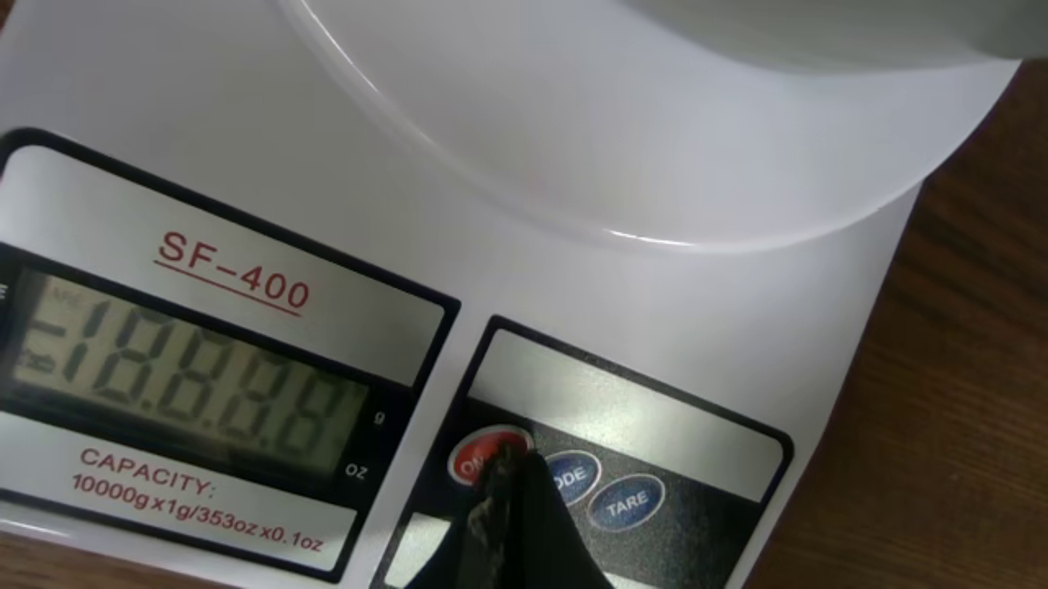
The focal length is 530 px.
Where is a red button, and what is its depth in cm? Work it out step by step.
Location: (478, 447)
Endpoints: (449, 473), (522, 429)
Apparent span = √((522 − 449)² + (473 − 429)²) = 85 px
True span ≈ 1.5 cm
Distance = focal length × true span ÷ apparent span = 530 × 1.5 ÷ 85 = 9.4 cm
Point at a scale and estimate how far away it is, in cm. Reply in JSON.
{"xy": [321, 305], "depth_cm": 8.6}
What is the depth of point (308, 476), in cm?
9.1
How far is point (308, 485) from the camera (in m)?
0.091
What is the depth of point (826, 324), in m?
0.106
